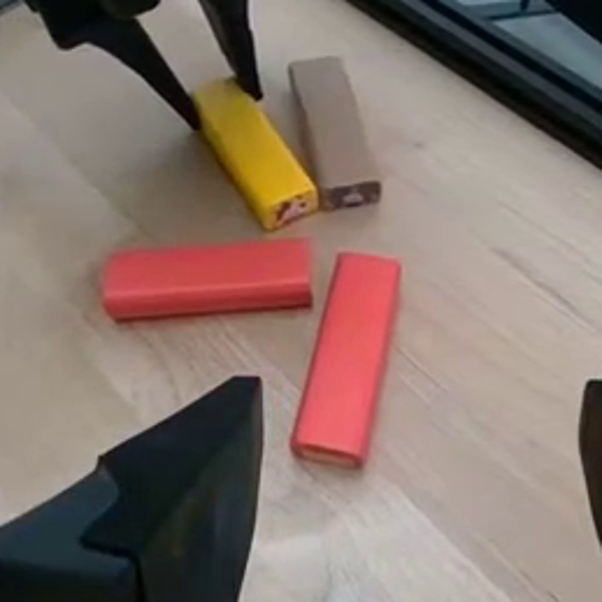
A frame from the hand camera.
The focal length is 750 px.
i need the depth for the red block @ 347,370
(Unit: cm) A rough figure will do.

Roughly 25 centimeters.

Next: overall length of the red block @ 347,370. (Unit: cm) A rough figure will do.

That's around 8 centimeters.

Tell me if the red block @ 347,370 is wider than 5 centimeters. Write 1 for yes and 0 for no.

0

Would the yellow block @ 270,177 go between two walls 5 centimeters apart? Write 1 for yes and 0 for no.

1

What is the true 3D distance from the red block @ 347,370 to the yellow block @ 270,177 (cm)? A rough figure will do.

~9 centimeters

